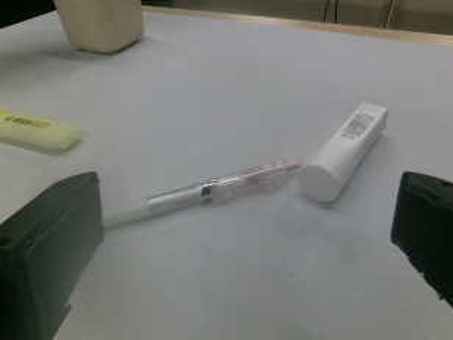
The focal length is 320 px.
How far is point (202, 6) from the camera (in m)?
1.648
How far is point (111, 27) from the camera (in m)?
0.366
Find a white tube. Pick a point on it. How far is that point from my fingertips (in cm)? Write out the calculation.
Where the fingertips would meet: at (242, 187), depth ≈ 11.2 cm
White tube: at (346, 149), depth ≈ 18.6 cm
Ahead = object depth - fingertip depth = 18.6 - 11.2 = 7.4 cm
Right of the fingertips ≈ 6.7 cm
Down from the fingertips ≈ -1.7 cm
Straight-line distance = sqrt(ahead^2 + right^2 + down^2) = sqrt(7.4^2 + 6.7^2 + (-1.7)^2) = 10.1 cm
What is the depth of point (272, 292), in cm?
14.5
